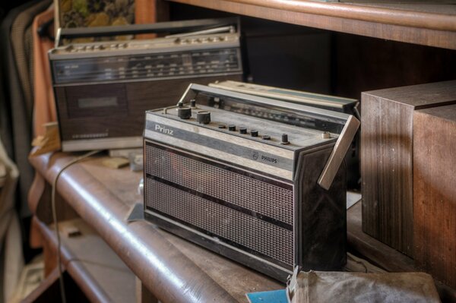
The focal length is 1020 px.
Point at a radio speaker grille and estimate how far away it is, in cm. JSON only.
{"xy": [215, 215], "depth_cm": 141.9}
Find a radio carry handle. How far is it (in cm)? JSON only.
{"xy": [145, 29], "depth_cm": 195.4}
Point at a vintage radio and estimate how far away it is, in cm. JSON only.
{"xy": [250, 178], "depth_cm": 134.7}
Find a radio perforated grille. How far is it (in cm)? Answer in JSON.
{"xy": [221, 183], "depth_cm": 139.2}
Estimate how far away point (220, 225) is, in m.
1.416
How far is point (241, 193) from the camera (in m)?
1.365
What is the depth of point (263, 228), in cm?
135.2
